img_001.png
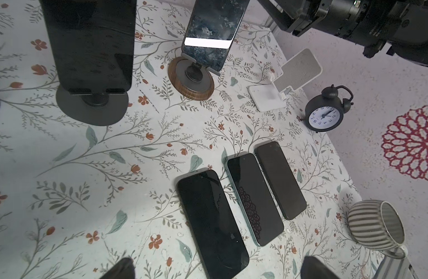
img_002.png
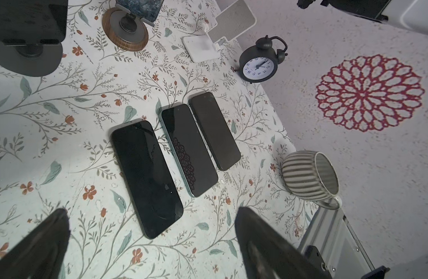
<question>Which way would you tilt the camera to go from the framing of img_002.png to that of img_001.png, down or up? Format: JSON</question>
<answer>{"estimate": "up"}</answer>
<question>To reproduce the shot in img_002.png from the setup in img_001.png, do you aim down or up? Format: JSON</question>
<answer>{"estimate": "down"}</answer>
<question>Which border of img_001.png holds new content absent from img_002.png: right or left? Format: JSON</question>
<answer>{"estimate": "left"}</answer>
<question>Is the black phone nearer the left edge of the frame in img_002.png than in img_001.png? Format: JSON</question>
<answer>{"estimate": "yes"}</answer>
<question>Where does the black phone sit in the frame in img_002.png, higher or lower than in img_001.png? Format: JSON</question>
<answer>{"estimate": "higher"}</answer>
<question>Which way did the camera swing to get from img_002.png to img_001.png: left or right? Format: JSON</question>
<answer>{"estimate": "left"}</answer>
